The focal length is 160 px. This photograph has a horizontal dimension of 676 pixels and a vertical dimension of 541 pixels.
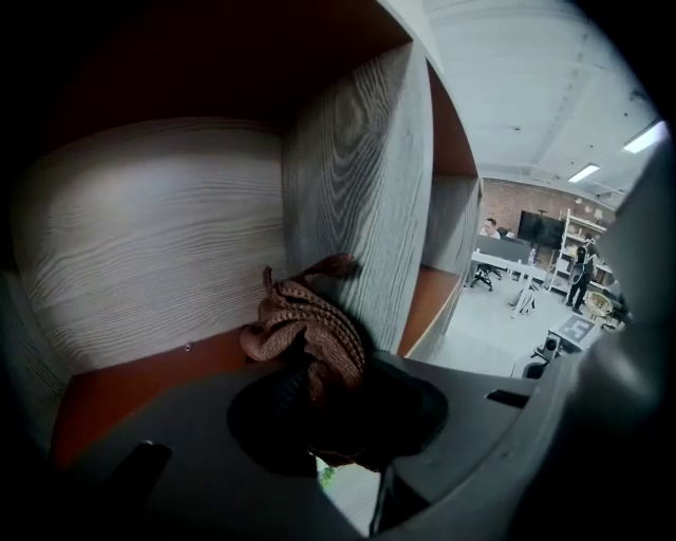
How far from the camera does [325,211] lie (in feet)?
0.33

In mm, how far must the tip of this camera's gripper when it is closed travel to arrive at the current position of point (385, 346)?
26

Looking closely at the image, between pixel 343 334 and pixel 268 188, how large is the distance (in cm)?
14.2

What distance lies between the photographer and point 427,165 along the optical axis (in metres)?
0.05

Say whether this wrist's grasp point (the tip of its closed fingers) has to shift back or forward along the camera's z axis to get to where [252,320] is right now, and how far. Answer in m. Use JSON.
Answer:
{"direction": "forward", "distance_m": 0.051}

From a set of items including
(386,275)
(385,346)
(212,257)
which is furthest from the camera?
(212,257)

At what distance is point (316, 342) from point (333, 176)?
96mm

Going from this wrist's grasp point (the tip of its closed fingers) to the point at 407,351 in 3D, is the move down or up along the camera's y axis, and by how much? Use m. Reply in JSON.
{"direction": "down", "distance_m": 0.024}

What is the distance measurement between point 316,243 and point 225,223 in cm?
8.5

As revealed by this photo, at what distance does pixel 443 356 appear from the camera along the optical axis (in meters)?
0.52

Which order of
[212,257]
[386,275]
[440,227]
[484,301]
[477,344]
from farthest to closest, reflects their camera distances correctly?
[484,301] > [477,344] > [440,227] > [212,257] > [386,275]

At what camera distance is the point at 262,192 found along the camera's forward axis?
13.2cm

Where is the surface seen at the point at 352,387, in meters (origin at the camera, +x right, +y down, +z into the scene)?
(0.008, 0.066, 0.078)

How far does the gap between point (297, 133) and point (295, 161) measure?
0.079 feet

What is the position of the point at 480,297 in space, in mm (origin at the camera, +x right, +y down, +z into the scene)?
(2440, 462, 2206)

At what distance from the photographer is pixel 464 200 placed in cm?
25.3

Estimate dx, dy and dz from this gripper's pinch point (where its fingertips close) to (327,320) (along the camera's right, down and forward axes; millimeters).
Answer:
(-14, -26, -24)

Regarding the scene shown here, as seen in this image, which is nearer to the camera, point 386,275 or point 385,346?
point 386,275

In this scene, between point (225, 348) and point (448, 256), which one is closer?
point (225, 348)

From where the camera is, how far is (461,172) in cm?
22.4

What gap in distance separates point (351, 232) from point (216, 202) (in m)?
0.12

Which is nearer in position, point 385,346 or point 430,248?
point 385,346

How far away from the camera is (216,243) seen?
0.12 metres

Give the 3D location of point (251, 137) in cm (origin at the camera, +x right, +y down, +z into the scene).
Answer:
(-7.8, -11.9, 10.8)

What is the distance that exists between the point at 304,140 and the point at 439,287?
0.28 m

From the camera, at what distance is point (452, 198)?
0.27 m

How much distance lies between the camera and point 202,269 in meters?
0.12
